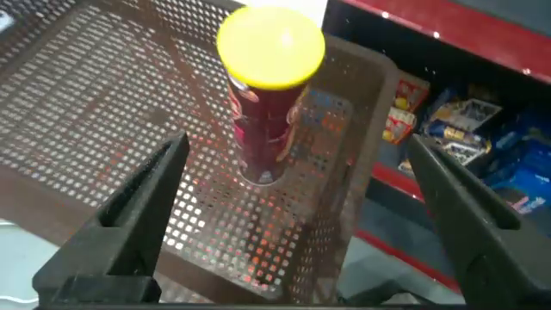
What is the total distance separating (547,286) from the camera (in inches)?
2.58

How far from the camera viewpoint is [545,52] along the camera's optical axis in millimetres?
322

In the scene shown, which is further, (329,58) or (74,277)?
(329,58)

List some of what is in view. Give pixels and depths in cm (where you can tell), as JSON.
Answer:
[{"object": "basket", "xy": [103, 86]}, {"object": "chip can", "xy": [262, 129], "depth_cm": 25.4}]

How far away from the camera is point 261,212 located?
0.372 metres

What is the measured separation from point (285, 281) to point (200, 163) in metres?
0.191

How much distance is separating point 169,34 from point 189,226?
31.7cm

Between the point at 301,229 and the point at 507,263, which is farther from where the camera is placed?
the point at 301,229

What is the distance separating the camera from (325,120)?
0.422 meters

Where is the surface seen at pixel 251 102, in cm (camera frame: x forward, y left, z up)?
(22.0, 1.7, 4.4)

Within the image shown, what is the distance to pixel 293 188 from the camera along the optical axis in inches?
15.09

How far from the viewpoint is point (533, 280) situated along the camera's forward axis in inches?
2.63

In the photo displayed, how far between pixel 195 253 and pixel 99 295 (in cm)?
30.5

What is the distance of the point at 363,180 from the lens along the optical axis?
1.015ft

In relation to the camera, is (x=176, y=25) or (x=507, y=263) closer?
(x=507, y=263)

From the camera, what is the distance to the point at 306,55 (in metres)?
0.204

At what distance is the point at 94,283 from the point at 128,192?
34 mm

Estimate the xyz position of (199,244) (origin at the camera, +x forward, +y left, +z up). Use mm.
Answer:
(353, 93, -106)
